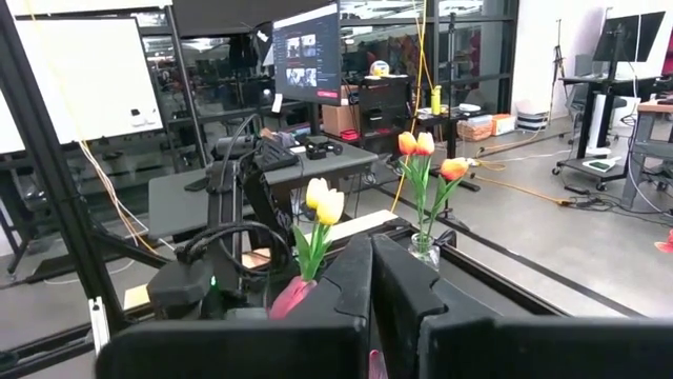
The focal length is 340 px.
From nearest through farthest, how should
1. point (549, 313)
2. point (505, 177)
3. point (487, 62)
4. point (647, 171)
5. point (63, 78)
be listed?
point (549, 313) → point (63, 78) → point (647, 171) → point (505, 177) → point (487, 62)

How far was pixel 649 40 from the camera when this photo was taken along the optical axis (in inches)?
103.04

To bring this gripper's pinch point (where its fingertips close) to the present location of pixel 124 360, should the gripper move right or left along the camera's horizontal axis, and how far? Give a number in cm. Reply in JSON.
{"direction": "left", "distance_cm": 3.3}

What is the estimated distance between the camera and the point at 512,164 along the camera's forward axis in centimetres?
402.8

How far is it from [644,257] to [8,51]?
3024mm

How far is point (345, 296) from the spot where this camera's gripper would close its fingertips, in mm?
45

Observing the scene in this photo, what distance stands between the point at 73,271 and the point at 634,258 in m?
3.93

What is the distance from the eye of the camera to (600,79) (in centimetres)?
297.2

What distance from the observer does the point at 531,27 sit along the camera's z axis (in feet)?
16.56

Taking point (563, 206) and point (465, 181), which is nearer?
point (563, 206)

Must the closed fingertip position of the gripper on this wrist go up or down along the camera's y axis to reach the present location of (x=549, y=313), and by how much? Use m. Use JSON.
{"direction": "down", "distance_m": 0.211}

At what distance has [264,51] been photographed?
3.18 m

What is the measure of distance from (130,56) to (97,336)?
9.010 feet

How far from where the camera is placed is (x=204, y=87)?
134.67 inches

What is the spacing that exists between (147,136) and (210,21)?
125.3 cm

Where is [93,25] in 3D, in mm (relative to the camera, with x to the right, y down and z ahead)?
(-1864, -1224, 2517)

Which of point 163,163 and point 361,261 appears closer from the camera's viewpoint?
point 361,261

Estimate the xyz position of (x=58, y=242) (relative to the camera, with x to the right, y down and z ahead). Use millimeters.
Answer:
(-2517, 467, 2984)

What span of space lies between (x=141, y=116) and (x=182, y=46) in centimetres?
83.7

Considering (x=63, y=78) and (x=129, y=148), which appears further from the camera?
(x=129, y=148)

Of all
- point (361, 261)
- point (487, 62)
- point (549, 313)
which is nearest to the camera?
point (361, 261)

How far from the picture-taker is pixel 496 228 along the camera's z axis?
2677mm

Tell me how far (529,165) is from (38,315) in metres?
4.58

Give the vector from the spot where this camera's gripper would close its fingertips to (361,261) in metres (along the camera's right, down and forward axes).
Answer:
(-0.006, -0.001, -0.028)

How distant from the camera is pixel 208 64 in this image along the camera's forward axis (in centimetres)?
338.9

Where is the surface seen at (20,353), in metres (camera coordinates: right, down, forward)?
(-0.614, 0.311, 0.645)

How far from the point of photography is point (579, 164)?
345.1 centimetres
